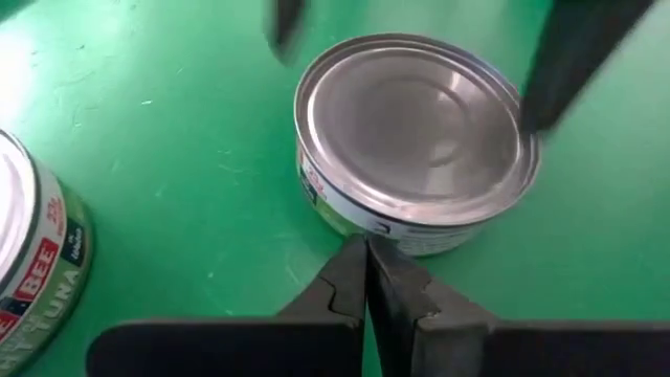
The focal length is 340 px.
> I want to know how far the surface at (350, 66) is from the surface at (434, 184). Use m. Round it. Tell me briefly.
Looks like 0.05 m.
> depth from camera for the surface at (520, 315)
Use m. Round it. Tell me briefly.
I'd estimate 0.12 m.
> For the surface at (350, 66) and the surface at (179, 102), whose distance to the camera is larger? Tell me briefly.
The surface at (179, 102) is the more distant one.
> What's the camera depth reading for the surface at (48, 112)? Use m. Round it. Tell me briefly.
Around 0.14 m.
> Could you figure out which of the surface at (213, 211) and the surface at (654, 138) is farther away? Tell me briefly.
The more distant is the surface at (654, 138).
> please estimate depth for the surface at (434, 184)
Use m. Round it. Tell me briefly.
It's roughly 0.10 m from the lens.
